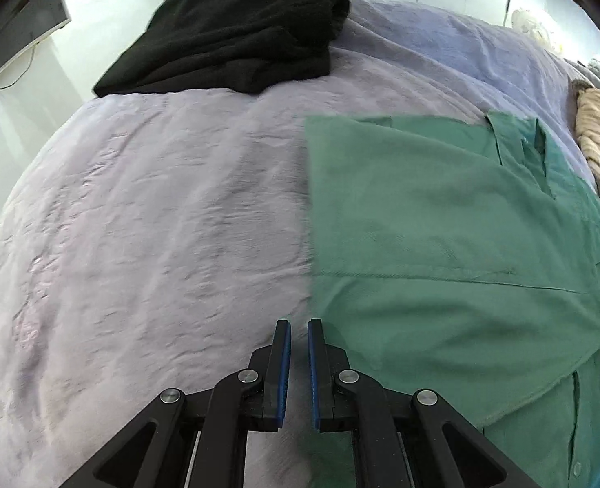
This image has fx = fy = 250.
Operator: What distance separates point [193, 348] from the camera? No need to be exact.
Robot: Maybe 126 mm.
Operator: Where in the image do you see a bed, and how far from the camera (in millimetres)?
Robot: [155, 228], 167 mm
